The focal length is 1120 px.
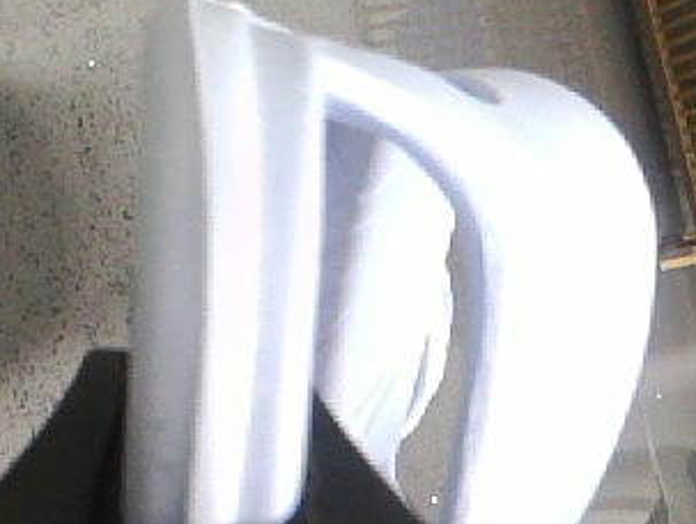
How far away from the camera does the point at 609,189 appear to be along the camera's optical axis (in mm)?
173

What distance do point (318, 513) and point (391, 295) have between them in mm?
93

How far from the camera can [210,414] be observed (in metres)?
0.090

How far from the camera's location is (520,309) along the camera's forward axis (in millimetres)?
154

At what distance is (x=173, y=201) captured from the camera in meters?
0.096

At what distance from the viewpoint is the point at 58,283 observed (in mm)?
355

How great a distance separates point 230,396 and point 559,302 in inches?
3.06

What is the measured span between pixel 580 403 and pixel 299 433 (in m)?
0.082

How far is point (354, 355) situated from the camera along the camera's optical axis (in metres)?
0.175

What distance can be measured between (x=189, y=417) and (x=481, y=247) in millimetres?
66

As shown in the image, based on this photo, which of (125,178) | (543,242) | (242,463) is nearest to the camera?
(242,463)

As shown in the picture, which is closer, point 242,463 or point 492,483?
point 242,463

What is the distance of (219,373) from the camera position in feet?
0.298

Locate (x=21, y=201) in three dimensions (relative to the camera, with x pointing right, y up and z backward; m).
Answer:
(-0.103, 0.019, -0.346)

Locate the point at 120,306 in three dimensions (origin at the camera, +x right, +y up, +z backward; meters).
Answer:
(-0.078, -0.016, -0.382)

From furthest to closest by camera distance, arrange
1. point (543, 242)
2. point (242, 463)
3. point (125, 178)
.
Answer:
point (125, 178) > point (543, 242) > point (242, 463)

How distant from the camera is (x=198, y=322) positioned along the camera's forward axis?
0.091 metres

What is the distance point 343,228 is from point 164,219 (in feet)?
0.239

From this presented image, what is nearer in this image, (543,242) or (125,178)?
(543,242)

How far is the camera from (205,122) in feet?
0.316

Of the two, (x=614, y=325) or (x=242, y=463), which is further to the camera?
(x=614, y=325)

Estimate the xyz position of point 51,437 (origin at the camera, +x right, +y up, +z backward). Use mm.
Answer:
(-25, -15, -93)
